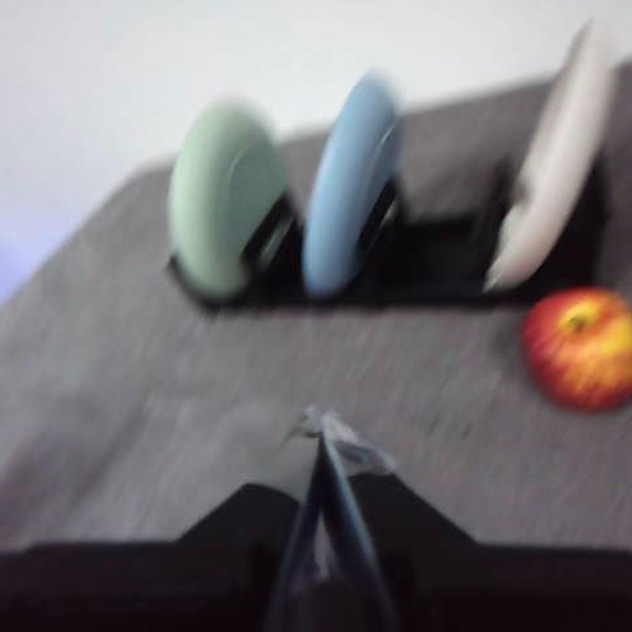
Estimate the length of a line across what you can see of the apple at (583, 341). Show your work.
Physical size ~ 7.6 cm
Opposite edges: (567, 291), (606, 408)
Size in pixels = sqrt((606 - 567)**2 + (408 - 291)**2) = 123 px
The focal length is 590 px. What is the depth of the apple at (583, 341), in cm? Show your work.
Depth = focal length * physical size / size in pixels = 590 * 7.6 / 123 = 36.5 cm
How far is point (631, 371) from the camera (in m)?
0.352
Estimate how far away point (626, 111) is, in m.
0.605
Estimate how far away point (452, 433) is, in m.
0.418
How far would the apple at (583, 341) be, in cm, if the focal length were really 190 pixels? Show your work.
Depth = focal length * physical size / size in pixels = 190 * 7.6 / 123 = 11.7 cm
